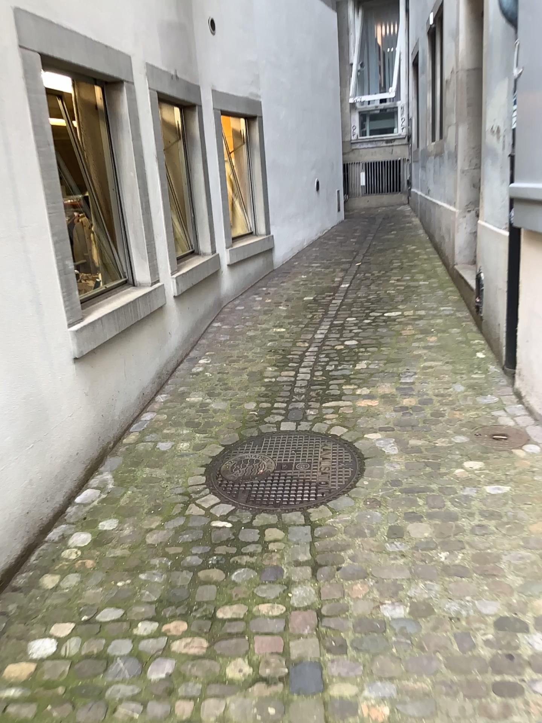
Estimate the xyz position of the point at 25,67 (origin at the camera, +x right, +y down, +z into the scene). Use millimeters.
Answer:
(-987, -1154, 2430)

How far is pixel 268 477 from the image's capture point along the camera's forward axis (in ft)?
9.14

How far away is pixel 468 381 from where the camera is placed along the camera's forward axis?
3.54 meters

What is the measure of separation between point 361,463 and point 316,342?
171cm

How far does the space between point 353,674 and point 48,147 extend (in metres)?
2.32

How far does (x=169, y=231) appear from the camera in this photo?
4051mm

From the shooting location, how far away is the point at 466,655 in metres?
1.75

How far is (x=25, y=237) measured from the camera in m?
2.40

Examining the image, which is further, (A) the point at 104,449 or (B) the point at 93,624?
(A) the point at 104,449

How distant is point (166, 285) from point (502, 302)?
2.06 m

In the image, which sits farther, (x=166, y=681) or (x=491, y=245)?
(x=491, y=245)

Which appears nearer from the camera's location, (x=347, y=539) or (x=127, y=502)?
(x=347, y=539)

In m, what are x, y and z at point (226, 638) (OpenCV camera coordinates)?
(-0.14, 0.90, 1.90)

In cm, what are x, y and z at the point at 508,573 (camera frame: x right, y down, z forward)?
(81, 75, 204)

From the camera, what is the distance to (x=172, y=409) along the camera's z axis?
3.55 metres

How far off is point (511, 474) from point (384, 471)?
1.77 feet

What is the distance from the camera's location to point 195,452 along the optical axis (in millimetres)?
3059

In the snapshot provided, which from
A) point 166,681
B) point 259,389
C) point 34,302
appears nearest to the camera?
point 166,681

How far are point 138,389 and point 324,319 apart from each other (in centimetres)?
187

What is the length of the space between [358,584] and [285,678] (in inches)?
16.9

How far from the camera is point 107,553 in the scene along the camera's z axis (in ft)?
7.72

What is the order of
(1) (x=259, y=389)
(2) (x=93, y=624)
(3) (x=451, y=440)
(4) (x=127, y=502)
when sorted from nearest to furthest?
(2) (x=93, y=624), (4) (x=127, y=502), (3) (x=451, y=440), (1) (x=259, y=389)

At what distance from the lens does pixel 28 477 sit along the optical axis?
2393mm
